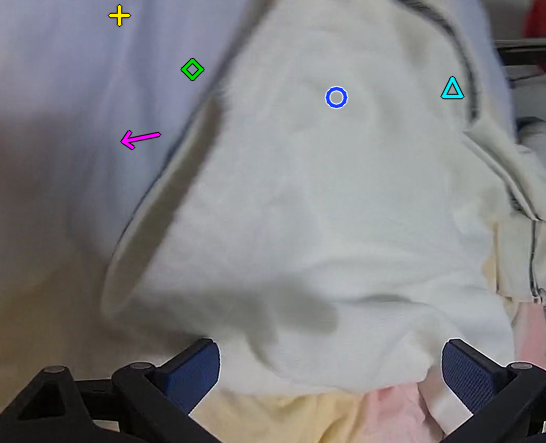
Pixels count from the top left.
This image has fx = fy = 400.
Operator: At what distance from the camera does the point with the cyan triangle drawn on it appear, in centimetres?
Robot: The camera's distance to the point with the cyan triangle drawn on it comes out to 34.4 centimetres.
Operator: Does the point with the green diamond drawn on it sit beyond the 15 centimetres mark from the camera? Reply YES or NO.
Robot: YES
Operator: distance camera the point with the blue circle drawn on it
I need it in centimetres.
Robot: The point with the blue circle drawn on it appears at a camera distance of 25.0 centimetres.
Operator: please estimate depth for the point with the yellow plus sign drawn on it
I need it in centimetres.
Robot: Along the camera's viewing axis, the point with the yellow plus sign drawn on it is 16.8 centimetres out.
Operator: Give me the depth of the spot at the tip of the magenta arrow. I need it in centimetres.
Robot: The depth of the spot at the tip of the magenta arrow is 17.7 centimetres.
